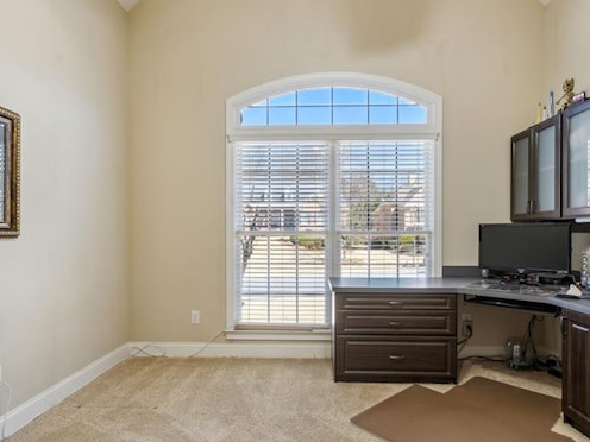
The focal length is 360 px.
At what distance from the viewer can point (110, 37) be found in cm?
338

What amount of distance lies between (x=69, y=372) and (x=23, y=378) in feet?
1.49

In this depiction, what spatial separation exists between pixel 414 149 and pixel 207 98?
6.81 feet

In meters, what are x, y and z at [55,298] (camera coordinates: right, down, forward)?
(-1.72, 0.56, 2.68)

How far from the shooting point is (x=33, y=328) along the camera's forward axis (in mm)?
2475

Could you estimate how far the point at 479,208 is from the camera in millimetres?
3396

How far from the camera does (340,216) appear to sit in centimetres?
356

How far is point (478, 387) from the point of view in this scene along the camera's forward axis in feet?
9.03

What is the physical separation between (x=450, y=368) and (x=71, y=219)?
319cm

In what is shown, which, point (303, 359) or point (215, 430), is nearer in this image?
point (215, 430)

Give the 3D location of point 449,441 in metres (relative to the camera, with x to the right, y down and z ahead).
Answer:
(0.91, 1.30, 2.05)

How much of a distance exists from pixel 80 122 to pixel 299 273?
2261 millimetres

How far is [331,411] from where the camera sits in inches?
96.1

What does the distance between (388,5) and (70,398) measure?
169 inches

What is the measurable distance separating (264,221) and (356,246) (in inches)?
37.0

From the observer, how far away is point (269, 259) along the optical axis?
3.60 meters

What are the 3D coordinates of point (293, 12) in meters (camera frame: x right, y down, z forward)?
(-0.01, -2.00, 3.55)

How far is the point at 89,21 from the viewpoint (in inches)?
123

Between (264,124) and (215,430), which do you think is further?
(264,124)

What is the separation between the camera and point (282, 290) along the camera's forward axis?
11.7 ft

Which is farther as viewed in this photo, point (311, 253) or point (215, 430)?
point (311, 253)
